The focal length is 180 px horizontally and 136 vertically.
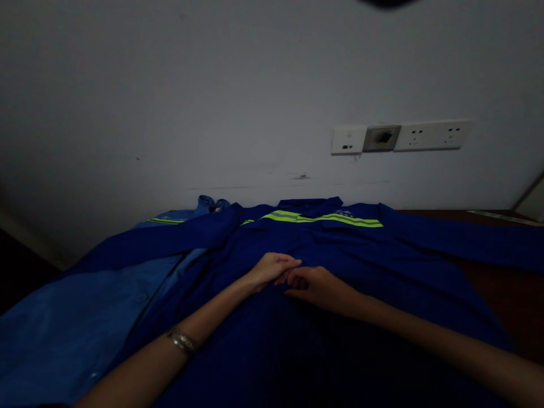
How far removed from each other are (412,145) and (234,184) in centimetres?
56.4

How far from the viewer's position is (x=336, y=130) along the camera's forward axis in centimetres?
48.2

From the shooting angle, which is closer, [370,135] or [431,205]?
[370,135]

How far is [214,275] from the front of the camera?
0.36m

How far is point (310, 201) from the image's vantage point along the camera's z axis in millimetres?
616

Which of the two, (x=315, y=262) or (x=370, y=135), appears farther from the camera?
(x=370, y=135)

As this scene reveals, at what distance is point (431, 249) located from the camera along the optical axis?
0.39 meters

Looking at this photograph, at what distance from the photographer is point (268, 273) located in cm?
32.0

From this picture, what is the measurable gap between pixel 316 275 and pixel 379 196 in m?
0.45

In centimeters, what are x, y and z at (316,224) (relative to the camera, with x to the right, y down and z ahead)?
(12.3, 7.5, 49.1)

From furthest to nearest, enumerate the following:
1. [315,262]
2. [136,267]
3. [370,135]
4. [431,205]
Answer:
[431,205]
[370,135]
[136,267]
[315,262]

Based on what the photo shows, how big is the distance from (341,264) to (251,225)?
0.28 m

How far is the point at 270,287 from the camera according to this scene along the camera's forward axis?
0.33 m

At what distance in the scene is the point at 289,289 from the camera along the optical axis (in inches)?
12.73

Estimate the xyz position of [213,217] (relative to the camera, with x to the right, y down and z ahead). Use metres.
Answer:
(-0.197, 0.058, 0.591)

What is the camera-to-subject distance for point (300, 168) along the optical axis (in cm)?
56.7

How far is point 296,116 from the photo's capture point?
0.49 metres

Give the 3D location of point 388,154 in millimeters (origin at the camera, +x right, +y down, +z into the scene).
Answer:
(341, -190, 506)

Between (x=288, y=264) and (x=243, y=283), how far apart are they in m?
0.09

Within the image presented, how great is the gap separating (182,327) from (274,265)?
0.564 feet

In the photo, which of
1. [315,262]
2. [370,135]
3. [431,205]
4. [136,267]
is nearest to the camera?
[315,262]

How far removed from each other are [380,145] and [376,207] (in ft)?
0.83
